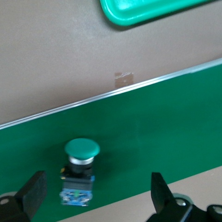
1. Is the green button at 79,172 located at the right of the gripper, in this picture?
No
